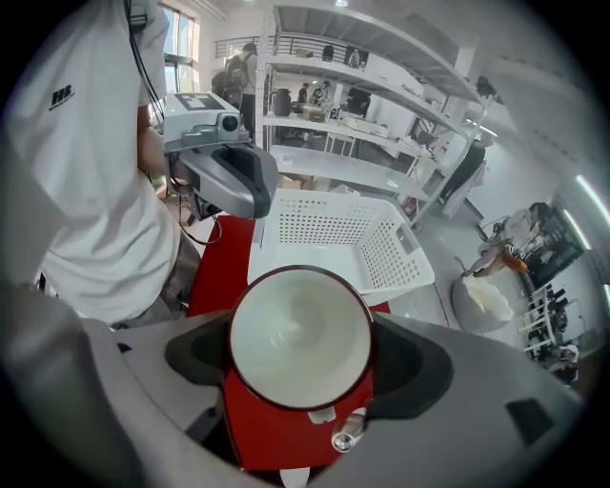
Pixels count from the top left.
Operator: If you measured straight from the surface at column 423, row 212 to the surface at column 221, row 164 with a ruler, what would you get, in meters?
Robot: 2.268m.
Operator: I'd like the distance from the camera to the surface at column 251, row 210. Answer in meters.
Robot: 0.109m.
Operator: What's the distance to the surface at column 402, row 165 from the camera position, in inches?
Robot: 132.4in.
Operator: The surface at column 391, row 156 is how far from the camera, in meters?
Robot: 3.590m.
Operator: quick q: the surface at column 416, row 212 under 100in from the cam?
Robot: Yep.
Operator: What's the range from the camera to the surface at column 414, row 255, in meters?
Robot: 0.298m.
